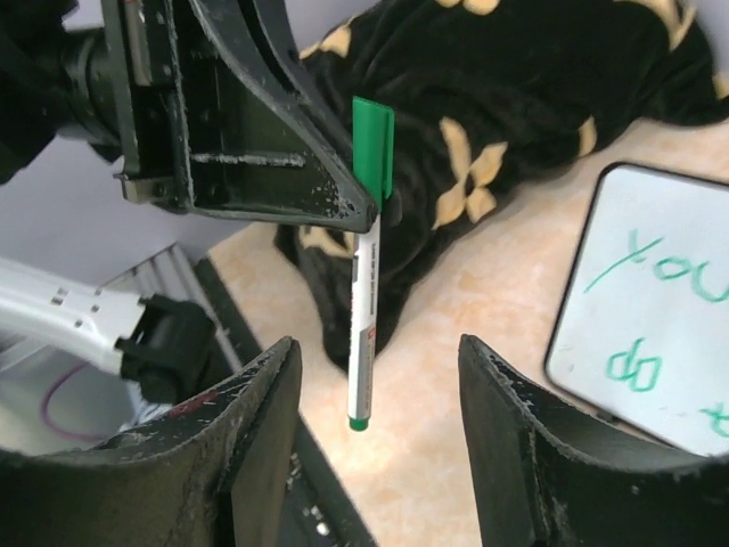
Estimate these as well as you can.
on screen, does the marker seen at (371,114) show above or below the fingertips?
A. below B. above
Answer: B
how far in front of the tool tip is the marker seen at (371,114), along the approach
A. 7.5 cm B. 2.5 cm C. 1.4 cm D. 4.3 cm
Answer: A
